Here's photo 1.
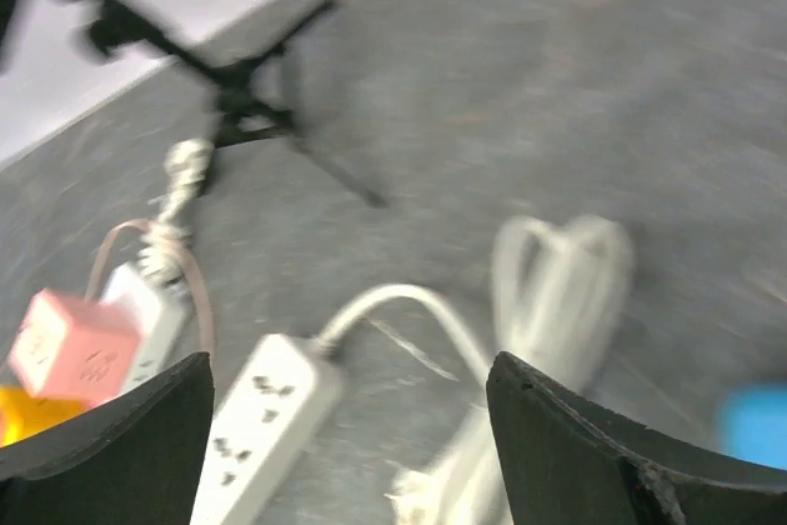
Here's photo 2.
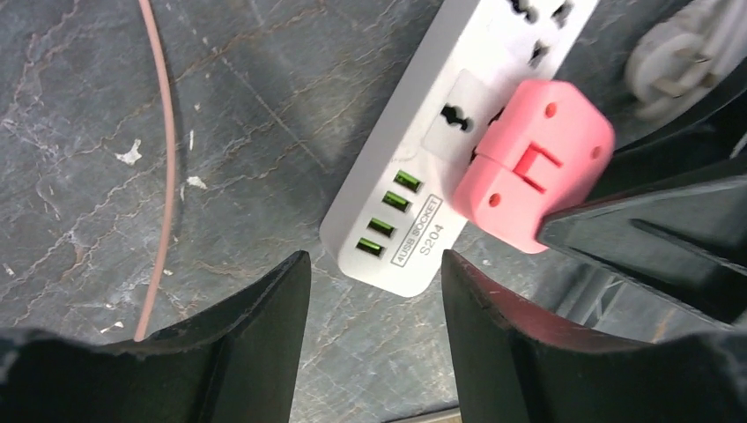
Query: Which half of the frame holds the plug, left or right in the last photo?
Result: right
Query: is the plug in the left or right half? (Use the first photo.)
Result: left
